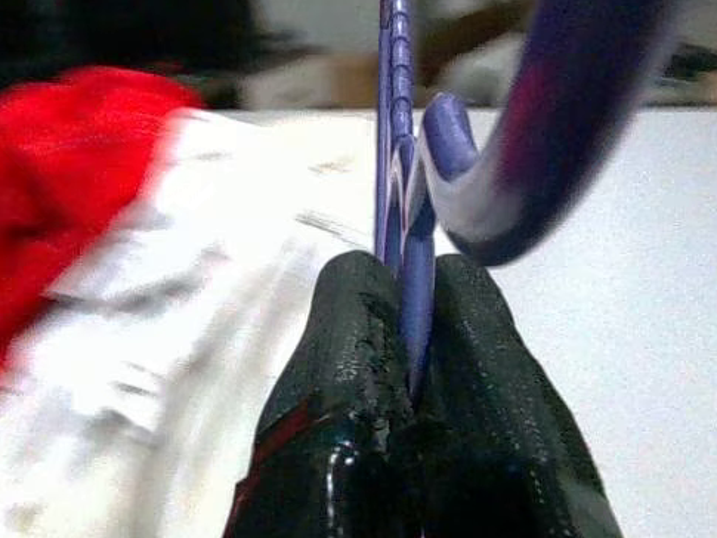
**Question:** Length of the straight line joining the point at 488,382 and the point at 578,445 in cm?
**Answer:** around 1.1cm

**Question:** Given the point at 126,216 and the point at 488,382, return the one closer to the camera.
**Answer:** the point at 488,382

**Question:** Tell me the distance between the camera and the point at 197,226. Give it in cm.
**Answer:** around 30.8cm

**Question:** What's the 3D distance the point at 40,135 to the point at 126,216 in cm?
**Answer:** around 6.3cm

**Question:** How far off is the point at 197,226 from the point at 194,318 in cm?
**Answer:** around 5.1cm

